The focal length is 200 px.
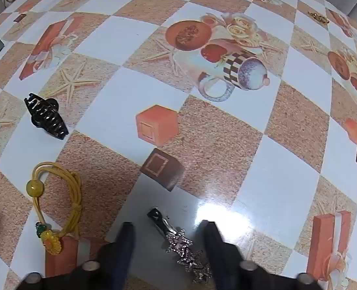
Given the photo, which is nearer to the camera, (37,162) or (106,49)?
(37,162)

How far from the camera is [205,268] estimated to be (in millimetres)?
113

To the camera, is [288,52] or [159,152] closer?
[159,152]

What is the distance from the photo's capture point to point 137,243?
0.382ft

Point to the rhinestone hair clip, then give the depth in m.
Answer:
(180,245), 0.117 m

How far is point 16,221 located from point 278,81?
0.26 metres

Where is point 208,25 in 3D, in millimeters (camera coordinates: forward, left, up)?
(186, -33, 129)

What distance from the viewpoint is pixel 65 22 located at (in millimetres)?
188

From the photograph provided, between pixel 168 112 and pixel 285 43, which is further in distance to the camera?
pixel 285 43

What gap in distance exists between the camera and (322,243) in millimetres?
119

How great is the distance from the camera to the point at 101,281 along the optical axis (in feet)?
0.20

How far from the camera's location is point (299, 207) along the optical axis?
0.13 meters

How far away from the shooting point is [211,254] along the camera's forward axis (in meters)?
0.09

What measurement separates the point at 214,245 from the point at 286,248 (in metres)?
0.07

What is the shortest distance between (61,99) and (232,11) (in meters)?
0.21

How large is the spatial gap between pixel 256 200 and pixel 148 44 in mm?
162

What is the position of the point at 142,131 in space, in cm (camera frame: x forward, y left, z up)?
(14.2, 2.6, 1.0)

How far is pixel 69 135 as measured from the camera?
5.47 inches
